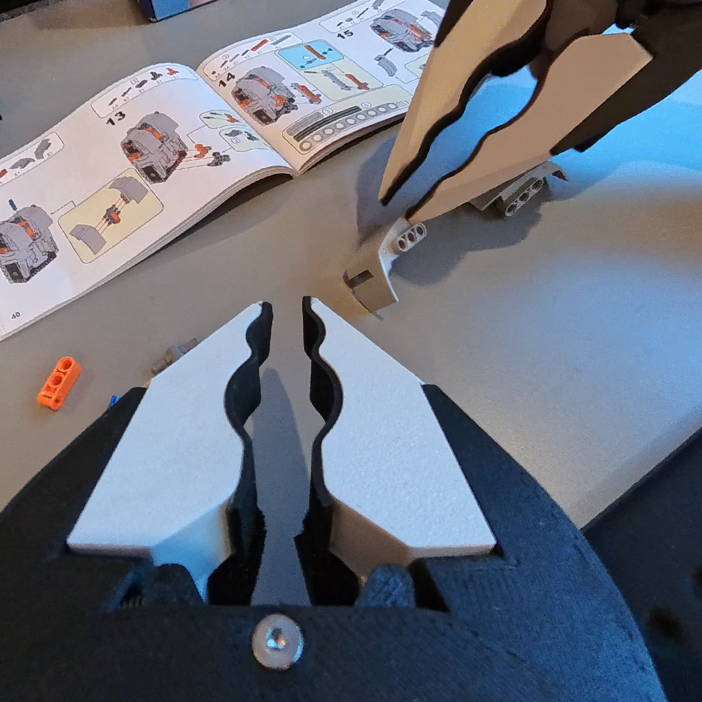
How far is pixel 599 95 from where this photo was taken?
17.6 centimetres

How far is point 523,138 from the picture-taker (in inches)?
7.32

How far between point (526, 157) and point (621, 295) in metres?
0.088

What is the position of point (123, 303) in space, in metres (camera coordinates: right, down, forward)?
(-0.118, -0.024, 0.201)

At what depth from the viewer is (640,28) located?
6.59 inches

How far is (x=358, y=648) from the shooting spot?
0.051m

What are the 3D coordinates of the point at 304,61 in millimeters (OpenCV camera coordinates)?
(-35, -197, 284)

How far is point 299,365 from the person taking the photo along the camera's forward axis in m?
0.197

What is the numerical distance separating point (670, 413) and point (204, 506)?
207mm

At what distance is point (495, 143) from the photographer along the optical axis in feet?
0.619

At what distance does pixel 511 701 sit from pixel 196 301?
7.64 inches

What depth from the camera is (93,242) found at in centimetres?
21.0

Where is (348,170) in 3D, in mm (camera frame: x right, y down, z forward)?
(-5, -107, 253)

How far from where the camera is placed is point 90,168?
0.746 feet

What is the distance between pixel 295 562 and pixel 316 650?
12.2 centimetres

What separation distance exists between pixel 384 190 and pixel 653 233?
0.145m

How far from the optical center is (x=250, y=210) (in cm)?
23.4

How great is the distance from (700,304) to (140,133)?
305 mm
